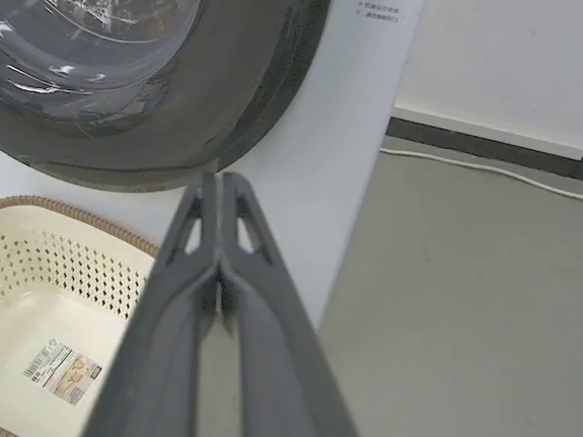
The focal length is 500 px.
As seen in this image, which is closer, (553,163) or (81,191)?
(81,191)

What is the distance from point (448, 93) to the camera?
0.951 metres

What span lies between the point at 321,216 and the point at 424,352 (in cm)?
31.3

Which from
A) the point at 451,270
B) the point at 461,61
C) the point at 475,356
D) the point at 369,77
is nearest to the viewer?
the point at 369,77

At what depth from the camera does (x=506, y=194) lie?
96.0 centimetres

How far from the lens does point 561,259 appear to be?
2.831 feet

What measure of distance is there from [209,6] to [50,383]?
47.8 cm

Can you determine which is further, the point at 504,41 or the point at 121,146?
the point at 504,41

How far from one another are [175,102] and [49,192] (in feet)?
0.914

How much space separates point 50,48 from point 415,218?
638 mm

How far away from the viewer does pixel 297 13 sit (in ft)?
1.045

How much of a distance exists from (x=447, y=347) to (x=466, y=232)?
23.3cm

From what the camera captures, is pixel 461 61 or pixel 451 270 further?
pixel 461 61

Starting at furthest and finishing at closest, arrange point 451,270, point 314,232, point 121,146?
point 451,270, point 314,232, point 121,146

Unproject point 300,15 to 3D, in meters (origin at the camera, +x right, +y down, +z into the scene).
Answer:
(0.007, -0.133, 0.318)

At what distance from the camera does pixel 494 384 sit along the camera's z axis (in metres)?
0.691

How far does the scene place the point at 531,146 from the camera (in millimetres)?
971

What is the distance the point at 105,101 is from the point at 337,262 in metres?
0.282

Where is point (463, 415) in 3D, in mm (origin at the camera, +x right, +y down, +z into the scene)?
(201, 233, 657)

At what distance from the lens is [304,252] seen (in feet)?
1.753

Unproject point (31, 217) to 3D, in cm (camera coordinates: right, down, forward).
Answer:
(-32.5, 0.1, 58.3)

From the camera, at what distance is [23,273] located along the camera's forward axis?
632 millimetres

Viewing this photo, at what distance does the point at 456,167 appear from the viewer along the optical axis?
0.998 m
